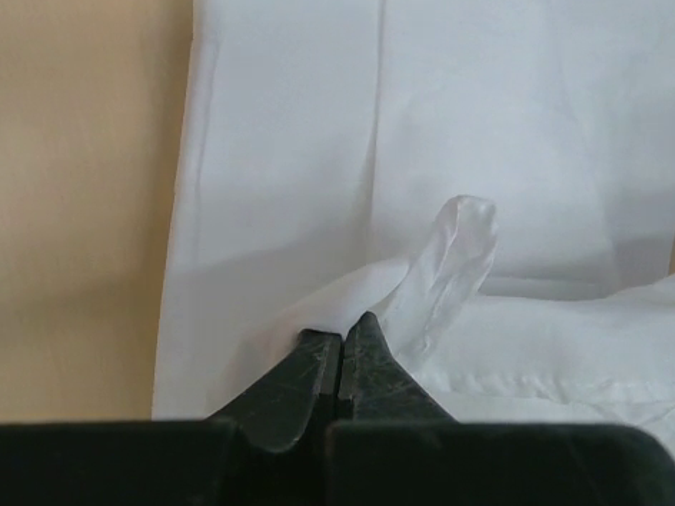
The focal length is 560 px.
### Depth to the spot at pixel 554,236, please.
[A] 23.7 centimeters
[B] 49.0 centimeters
A

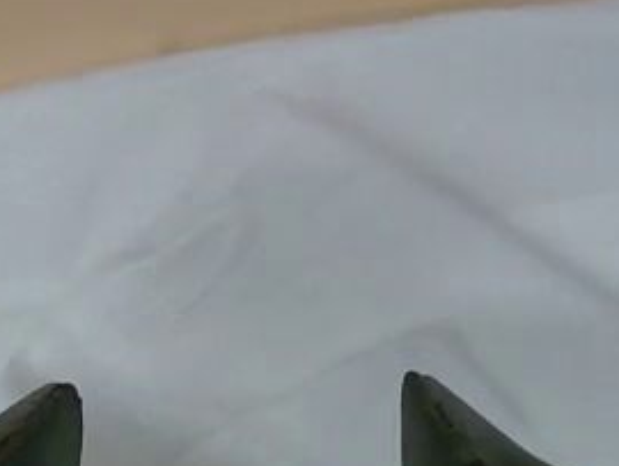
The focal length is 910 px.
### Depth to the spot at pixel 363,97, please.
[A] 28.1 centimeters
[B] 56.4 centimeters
A

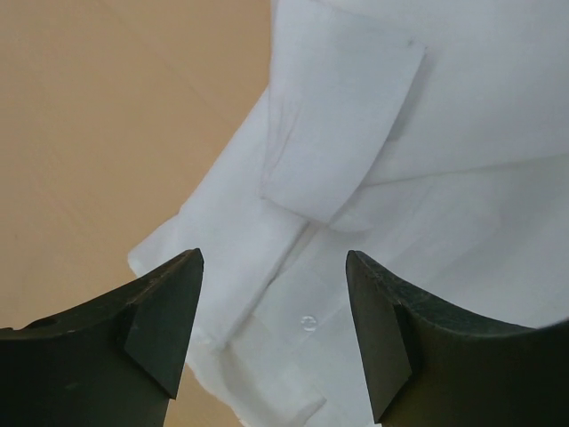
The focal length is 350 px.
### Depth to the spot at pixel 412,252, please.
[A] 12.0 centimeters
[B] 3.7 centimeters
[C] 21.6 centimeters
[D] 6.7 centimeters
C

